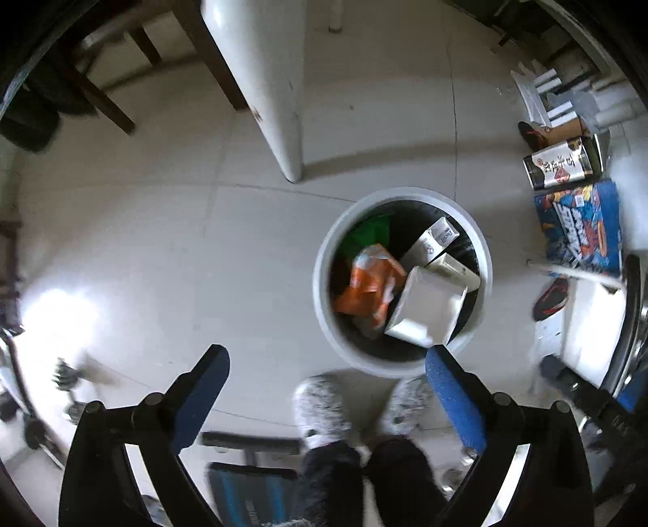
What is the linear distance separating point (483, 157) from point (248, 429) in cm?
110.1

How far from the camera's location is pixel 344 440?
0.49 meters

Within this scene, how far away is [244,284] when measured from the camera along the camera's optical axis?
59.0cm

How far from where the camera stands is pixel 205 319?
59.2 cm

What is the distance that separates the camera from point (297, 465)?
60.3 cm

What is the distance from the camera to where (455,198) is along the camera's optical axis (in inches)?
23.40

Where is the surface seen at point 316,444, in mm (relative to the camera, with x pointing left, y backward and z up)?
(22, -492, -400)

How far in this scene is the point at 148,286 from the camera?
1.901ft

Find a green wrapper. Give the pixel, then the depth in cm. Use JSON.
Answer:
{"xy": [369, 235], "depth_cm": 36.0}

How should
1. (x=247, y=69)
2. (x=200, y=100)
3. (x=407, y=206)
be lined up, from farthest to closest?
(x=200, y=100) > (x=407, y=206) > (x=247, y=69)

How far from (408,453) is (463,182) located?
2.350ft

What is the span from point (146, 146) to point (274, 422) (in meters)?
0.93

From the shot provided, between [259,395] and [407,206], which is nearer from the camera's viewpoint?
[407,206]

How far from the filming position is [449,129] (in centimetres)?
58.0

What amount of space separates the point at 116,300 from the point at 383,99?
3.332 feet

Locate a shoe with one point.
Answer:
[551,300]

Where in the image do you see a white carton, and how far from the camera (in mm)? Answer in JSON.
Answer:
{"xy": [429, 312], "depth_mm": 299}

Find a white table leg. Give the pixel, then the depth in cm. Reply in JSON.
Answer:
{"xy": [267, 85], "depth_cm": 18.1}

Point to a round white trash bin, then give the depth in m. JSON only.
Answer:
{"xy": [401, 365], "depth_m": 0.315}

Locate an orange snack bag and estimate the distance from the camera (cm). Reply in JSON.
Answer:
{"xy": [367, 284], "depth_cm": 32.5}

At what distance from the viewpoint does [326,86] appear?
561 mm

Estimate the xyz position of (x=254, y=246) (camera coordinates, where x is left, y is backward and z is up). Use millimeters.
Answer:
(174, -584, 73)

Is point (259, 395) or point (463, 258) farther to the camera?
point (259, 395)
